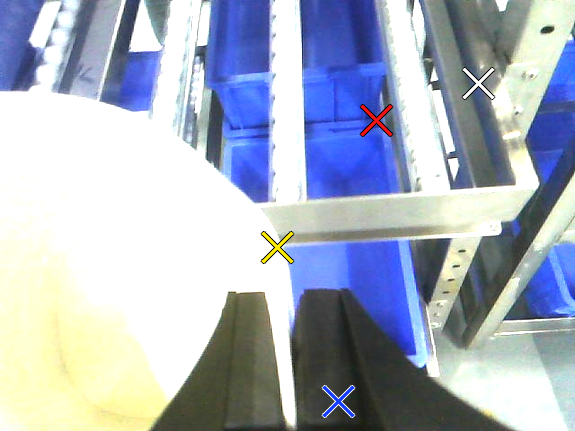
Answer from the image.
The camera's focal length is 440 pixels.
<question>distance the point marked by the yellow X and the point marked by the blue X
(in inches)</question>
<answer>approx. 1.9 inches</answer>
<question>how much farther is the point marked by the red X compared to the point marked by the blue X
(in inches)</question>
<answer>approx. 33.7 inches</answer>
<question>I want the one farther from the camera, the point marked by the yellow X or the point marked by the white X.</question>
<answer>the point marked by the white X</answer>
